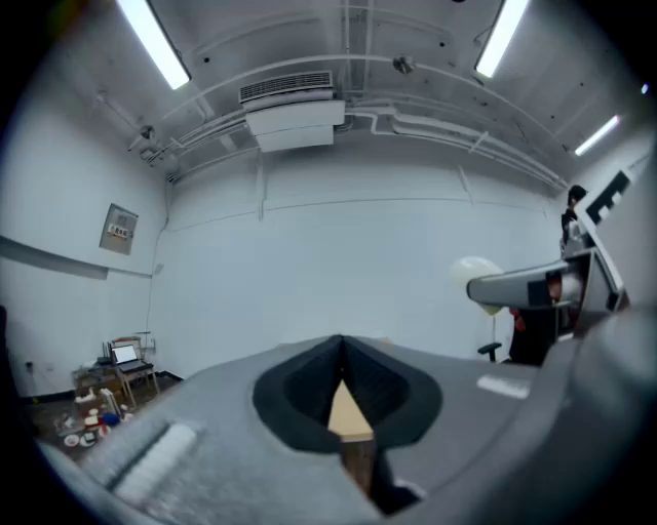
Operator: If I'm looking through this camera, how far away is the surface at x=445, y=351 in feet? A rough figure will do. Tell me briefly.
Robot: Close to 4 ft.
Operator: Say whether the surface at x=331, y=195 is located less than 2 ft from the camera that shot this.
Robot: No.
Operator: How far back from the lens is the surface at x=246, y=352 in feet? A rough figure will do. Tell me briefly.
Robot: Maybe 4 ft.
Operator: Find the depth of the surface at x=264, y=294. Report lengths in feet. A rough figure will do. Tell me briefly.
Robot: 4 ft from the camera.
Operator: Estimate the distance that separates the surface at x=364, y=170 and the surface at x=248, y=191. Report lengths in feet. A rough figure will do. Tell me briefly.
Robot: approx 4 ft
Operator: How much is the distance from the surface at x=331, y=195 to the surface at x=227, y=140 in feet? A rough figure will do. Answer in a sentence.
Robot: That's roughly 5 ft.
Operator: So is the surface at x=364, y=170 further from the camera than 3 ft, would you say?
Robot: Yes.
